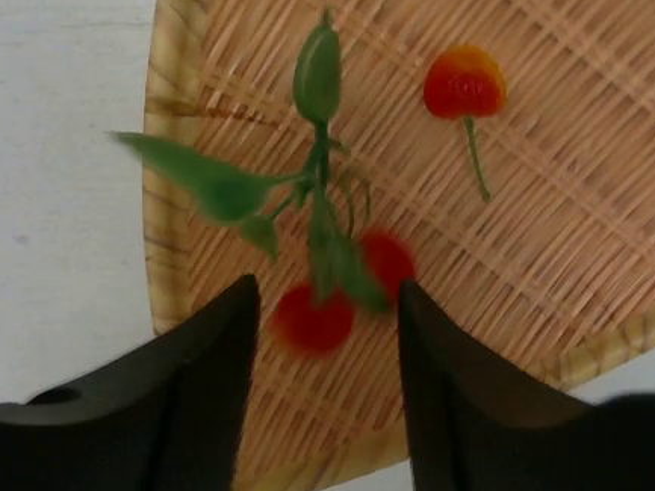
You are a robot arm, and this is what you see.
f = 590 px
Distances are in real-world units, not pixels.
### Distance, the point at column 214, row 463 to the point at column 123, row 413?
0.039 metres

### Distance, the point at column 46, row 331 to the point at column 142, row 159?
0.109 metres

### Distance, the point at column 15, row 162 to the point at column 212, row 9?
0.102 metres

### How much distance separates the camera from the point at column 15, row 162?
0.224 metres

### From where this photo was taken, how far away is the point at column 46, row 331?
0.251 metres

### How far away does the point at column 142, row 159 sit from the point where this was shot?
0.185 metres

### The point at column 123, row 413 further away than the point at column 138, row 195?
No

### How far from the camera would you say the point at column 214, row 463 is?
0.103 metres

